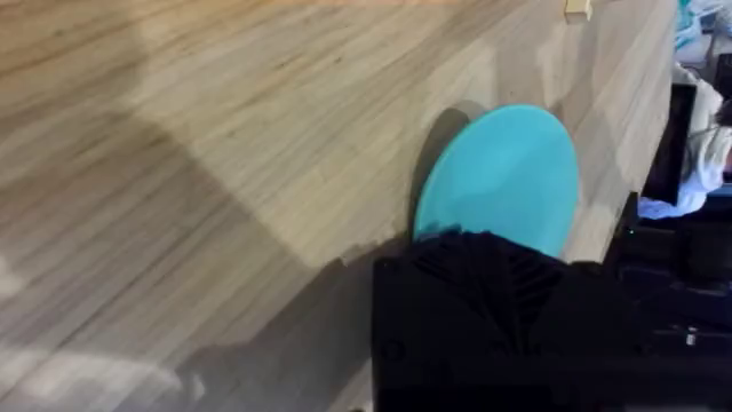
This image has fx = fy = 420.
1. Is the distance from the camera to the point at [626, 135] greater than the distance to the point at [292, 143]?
yes
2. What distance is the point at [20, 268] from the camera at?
86 millimetres
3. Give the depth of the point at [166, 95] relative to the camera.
103 millimetres
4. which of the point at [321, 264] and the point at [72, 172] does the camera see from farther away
the point at [321, 264]
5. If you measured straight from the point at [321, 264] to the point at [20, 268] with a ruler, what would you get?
88 millimetres
